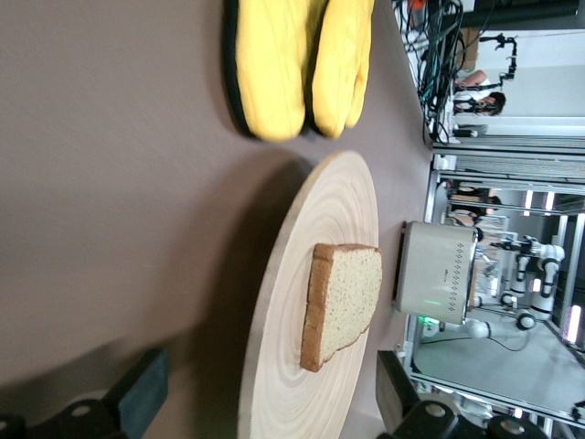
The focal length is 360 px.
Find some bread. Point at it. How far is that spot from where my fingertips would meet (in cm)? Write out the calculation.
Where the fingertips would meet: pixel (273, 357), depth: about 16.4 cm
Bread: pixel (345, 272), depth: about 31.4 cm
Forward = object depth - fingertip depth = 31.4 - 16.4 = 15.0 cm
Right of the fingertips: about 5.5 cm
Down from the fingertips: about -1.9 cm
Total distance = sqrt(forward^2 + right^2 + down^2) = sqrt(15.0^2 + 5.5^2 + (-1.9)^2) = 16.1 cm
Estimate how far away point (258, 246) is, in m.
0.259
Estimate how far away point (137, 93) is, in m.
0.150
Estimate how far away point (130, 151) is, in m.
0.150
